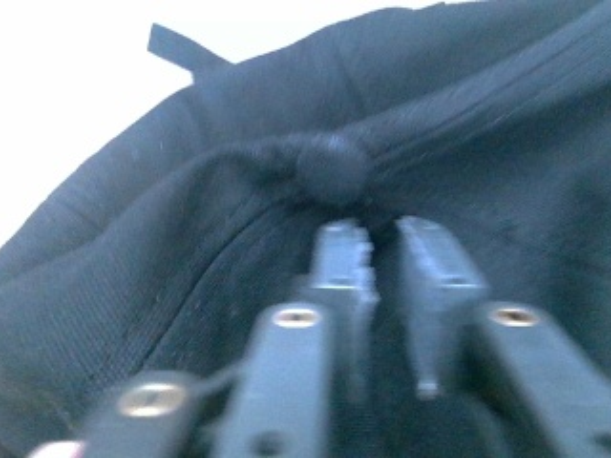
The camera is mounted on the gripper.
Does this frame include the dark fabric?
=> Yes
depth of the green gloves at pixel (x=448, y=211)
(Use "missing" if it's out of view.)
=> missing
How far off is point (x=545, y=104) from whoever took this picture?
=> Around 112 millimetres
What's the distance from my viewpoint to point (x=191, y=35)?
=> Around 197 millimetres
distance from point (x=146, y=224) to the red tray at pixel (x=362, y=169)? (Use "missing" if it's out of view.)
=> missing
